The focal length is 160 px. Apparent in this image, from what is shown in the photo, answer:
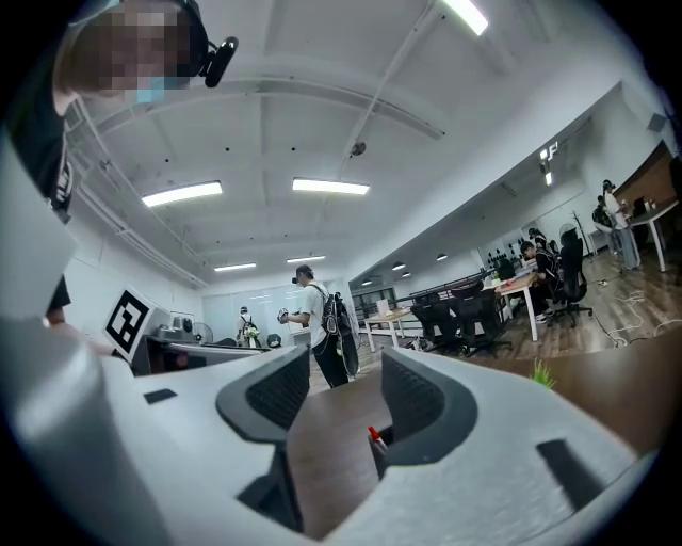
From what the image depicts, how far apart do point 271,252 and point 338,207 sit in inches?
122.94

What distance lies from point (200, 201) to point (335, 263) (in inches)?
187.07

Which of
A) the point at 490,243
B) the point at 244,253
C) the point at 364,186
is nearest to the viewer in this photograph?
the point at 364,186

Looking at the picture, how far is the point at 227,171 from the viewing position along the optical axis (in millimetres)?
2299

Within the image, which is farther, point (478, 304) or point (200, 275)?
point (200, 275)

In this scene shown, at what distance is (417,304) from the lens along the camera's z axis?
2.054 metres

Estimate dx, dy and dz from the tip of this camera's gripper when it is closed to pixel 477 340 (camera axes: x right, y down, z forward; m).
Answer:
(1.544, 0.784, 1.310)

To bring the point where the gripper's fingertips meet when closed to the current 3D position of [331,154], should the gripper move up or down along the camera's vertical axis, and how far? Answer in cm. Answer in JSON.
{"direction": "up", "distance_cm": 215.0}

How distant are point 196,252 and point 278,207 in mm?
3480

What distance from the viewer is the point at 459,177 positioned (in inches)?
83.36

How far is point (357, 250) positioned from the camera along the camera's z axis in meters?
5.707

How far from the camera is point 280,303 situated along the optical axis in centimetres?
526.8

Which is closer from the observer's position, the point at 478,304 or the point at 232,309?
the point at 478,304

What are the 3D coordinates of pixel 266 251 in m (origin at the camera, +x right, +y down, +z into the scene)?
(-2.814, -0.600, 5.587)

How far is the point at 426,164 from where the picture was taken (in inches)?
103.25

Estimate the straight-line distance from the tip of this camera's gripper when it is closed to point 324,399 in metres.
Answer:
0.679

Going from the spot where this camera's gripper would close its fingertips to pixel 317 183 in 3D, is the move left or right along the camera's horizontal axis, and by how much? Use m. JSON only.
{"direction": "left", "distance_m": 0.372}

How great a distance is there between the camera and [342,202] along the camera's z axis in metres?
3.997

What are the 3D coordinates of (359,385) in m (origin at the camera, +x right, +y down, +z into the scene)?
(0.076, 0.543, 0.638)

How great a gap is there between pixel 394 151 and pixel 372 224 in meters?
2.225

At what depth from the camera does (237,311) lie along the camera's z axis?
185.61 inches

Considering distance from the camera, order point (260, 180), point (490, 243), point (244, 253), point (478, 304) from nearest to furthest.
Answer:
point (478, 304) < point (260, 180) < point (490, 243) < point (244, 253)

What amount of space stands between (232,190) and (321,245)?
3873mm

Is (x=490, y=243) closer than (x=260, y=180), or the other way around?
(x=260, y=180)

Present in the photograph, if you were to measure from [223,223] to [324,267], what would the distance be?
370.7cm

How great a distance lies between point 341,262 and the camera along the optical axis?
636.0 cm

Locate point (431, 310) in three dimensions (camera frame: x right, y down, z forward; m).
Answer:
(1.155, 0.572, 1.916)
